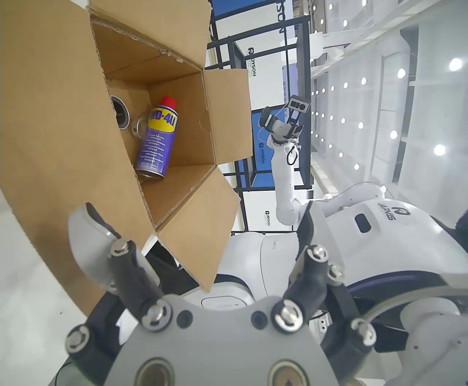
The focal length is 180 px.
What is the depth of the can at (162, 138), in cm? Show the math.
Actual size ≈ 6.1 cm
Opposite edges: (145, 133), (173, 141)
Size in pixels = √((173 - 145)² + (141 - 133)²) = 29 px
Distance from the camera = focal length · actual size / size in pixels = 180 · 6.1 / 29 = 37.9 cm
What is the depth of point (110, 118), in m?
0.157
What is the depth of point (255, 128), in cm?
294.2
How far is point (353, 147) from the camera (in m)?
5.755
